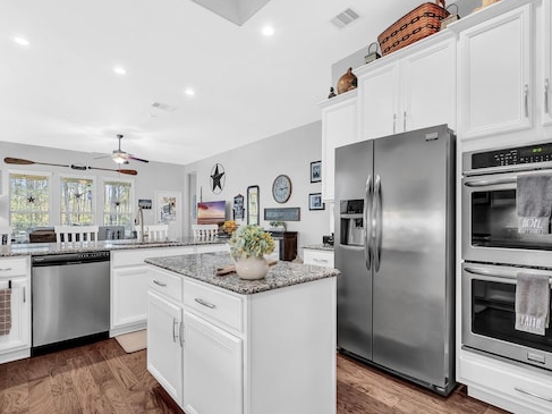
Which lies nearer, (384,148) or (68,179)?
(384,148)

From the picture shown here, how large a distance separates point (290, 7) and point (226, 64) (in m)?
1.21

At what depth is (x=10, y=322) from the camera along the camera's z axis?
2495 millimetres

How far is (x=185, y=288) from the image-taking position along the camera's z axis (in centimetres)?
174

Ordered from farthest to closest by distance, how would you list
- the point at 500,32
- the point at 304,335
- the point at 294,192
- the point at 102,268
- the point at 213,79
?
the point at 294,192, the point at 213,79, the point at 102,268, the point at 500,32, the point at 304,335

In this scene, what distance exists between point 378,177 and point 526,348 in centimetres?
138

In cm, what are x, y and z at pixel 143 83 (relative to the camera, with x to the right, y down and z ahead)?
(-174, -162, 413)

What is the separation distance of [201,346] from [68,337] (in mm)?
2006

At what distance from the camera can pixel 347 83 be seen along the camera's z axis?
307 cm

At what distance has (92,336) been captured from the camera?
2938 mm

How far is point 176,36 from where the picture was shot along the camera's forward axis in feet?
10.2

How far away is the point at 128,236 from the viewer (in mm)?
8020

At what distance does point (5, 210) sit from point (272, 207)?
626 centimetres

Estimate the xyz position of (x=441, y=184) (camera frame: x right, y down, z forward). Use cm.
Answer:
(109, -15, 205)

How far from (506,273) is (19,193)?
9.34 meters

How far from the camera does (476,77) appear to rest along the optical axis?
2.04 metres

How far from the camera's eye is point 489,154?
1.96m

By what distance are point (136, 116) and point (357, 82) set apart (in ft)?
13.2

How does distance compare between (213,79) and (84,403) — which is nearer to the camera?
(84,403)

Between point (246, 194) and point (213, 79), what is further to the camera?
point (246, 194)

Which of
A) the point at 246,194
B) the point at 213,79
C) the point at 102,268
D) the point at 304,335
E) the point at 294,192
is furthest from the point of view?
the point at 246,194

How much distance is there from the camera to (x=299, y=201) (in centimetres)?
571

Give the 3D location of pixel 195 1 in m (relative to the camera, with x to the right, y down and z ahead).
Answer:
(-0.67, -1.70, 2.64)
